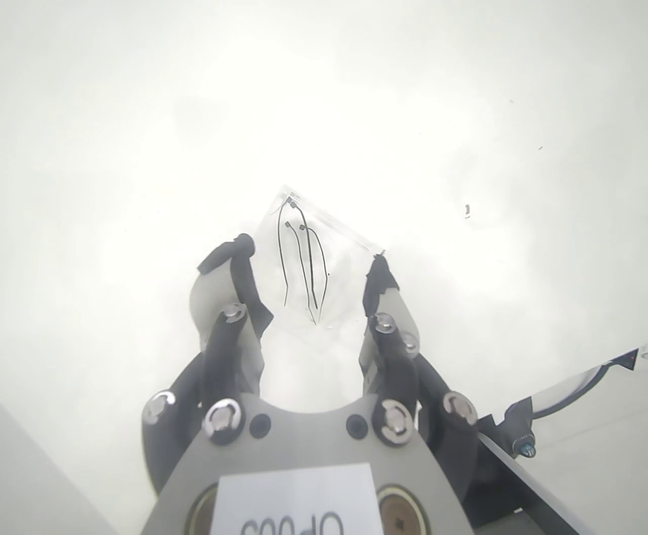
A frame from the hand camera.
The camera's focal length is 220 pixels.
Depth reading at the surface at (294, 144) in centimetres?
Close to 19.0 cm.
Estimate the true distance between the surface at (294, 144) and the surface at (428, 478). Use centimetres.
roughly 20.8 cm
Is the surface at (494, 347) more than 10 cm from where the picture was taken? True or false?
true
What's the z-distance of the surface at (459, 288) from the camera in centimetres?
That's 21.6 cm.
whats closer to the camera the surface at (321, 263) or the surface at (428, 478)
The surface at (428, 478), I think.
